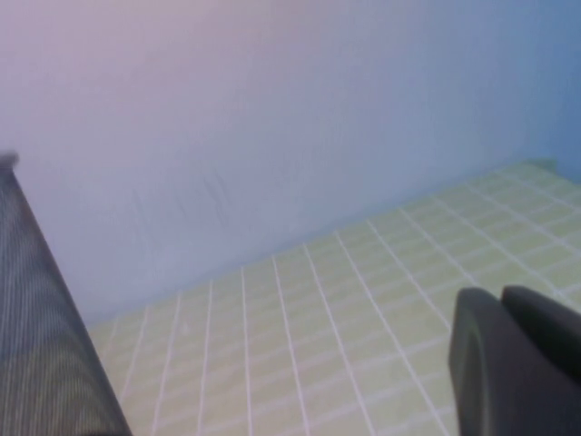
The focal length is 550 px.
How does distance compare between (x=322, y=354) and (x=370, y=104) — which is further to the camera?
(x=370, y=104)

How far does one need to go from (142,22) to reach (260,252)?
1.102 feet

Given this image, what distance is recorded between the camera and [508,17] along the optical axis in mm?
691

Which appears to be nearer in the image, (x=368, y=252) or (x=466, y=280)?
(x=466, y=280)

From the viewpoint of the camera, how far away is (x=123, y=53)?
0.677 metres

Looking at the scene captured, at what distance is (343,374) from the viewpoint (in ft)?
1.583

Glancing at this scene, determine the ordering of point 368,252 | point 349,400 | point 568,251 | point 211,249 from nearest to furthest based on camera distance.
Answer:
1. point 349,400
2. point 568,251
3. point 368,252
4. point 211,249

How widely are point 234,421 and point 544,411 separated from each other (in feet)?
1.432

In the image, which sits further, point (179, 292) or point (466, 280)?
point (179, 292)

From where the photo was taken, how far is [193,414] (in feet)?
1.672

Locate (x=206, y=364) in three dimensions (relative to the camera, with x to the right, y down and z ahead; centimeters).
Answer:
(-8.6, 14.2, 57.9)

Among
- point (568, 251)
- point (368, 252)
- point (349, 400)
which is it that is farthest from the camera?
point (368, 252)

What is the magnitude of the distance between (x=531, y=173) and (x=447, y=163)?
0.354ft

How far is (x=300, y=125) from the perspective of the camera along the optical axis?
2.392ft

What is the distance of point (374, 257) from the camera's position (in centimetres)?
66.2

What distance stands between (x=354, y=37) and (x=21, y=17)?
39.8cm

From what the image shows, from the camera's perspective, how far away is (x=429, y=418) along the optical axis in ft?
1.325

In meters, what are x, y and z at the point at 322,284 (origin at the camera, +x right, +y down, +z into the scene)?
(0.040, 0.065, 0.645)

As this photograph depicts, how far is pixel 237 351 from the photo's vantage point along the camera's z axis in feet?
1.900

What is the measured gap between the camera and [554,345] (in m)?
0.093

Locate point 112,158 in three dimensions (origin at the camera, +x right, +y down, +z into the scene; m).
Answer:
(-0.231, -0.093, 0.724)

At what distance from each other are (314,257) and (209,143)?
8.08 inches

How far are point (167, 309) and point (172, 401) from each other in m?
0.214
